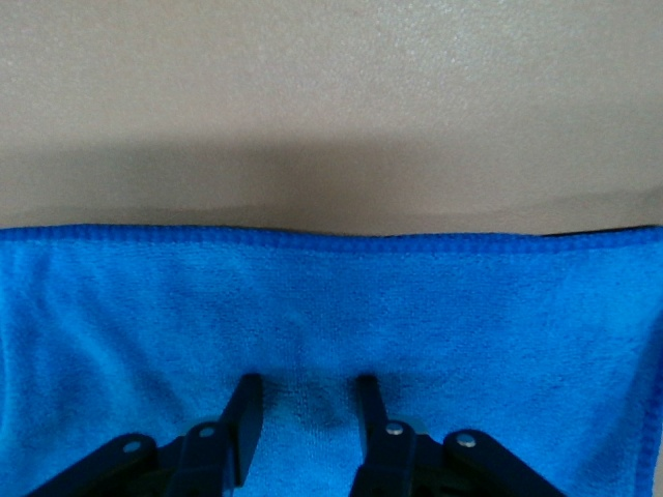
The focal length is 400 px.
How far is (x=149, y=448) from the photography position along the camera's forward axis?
0.108 meters

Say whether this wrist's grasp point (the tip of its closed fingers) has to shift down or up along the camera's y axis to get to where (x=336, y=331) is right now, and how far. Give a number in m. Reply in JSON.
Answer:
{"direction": "up", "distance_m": 0.030}

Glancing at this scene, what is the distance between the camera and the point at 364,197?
0.425 ft

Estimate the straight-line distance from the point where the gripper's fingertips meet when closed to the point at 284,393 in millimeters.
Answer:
14

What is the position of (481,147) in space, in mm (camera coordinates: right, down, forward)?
(45, -32, 123)

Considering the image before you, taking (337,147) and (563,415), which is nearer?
(337,147)

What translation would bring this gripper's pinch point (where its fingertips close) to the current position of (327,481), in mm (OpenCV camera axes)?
(8, 38, 5)

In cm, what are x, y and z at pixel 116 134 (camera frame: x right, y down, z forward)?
(-6.8, -3.7, 12.5)

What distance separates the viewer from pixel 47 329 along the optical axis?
0.481ft

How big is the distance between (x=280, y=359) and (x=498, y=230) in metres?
0.090

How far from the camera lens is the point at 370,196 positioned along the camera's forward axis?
5.09 inches

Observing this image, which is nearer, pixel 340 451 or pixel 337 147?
pixel 337 147

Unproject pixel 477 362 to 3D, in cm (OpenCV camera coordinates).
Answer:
(5.3, 4.1, 14.7)

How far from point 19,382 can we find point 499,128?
0.197 metres

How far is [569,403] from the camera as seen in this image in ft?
0.493

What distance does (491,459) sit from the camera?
0.100 meters

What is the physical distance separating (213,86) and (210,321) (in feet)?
0.261

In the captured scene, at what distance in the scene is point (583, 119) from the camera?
119 millimetres

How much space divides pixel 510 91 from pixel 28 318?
0.181 meters

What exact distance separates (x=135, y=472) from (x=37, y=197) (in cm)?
9.4

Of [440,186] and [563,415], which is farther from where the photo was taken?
[563,415]

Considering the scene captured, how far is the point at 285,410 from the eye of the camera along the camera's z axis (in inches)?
6.15

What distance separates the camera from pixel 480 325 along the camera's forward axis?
0.141 metres

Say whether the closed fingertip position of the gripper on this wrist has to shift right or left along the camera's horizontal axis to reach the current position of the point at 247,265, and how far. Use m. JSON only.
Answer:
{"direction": "left", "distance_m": 0.019}

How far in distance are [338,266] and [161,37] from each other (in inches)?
3.43
